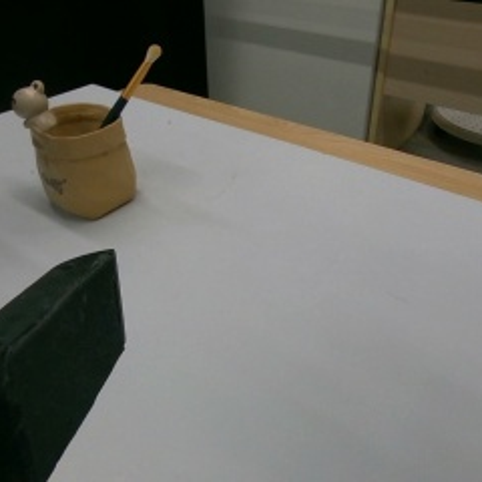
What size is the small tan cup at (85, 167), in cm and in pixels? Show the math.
True size ~ 10.3 cm
Edge pixels: (68, 105), (99, 218)
Size in the image = sqrt((99 - 68)**2 + (218 - 105)**2) = 117 px
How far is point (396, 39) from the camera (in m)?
1.384
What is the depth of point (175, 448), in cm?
21.8
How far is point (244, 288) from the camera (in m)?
0.311
